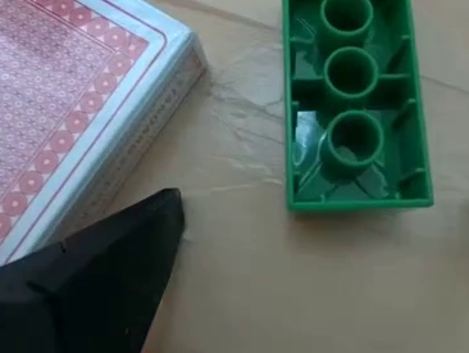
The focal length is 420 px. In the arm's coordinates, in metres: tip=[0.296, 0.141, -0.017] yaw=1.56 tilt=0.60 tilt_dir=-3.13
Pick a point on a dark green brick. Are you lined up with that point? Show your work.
Dark green brick: pixel (356, 136)
Spot straight below the gripper: (333, 208)
Error right in the picture ≈ 0.006 m
Error up in the picture ≈ 0.017 m
Picture right, in the arm's axes = (cos(yaw), sin(yaw)) = (cos(1.56), sin(1.56)) = (0.011, 1.000)
Picture up, in the arm's axes = (-sin(yaw), cos(yaw)) = (-1.000, 0.011)
Move = error right × picture right + error up × picture up = 0.006 × (0.011, 1.000) + 0.017 × (-1.000, 0.011) = (-0.017, 0.006) m
Goal = tip + move = (0.296, 0.141) + (-0.017, 0.006) = (0.279, 0.147) m
Distance to move = √((-0.017)² + 0.006²) = 0.018 m
Lined up (within 0.02 m)? 0.018 < 0.02, so yes
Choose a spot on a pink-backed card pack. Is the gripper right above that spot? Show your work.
Pink-backed card pack: pixel (24, 136)
Spot straight below the gripper: (333, 208)
Error right in the picture ≈ -0.069 m
Error up in the picture ≈ 0.013 m
Picture right, in the arm's axes = (cos(yaw), sin(yaw)) = (cos(1.56), sin(1.56)) = (0.011, 1.000)
Picture up, in the arm's axes = (-sin(yaw), cos(yaw)) = (-1.000, 0.011)
Move = error right × picture right + error up × picture up = -0.069 × (0.011, 1.000) + 0.013 × (-1.000, 0.011) = (-0.014, -0.069) m
Goal = tip + move = (0.296, 0.141) + (-0.014, -0.069) = (0.282, 0.072) m
Distance to move = √((-0.014)² + (-0.069)²) = 0.070 m
Lined up (within 0.02 m)? 0.070 ≥ 0.02, so no
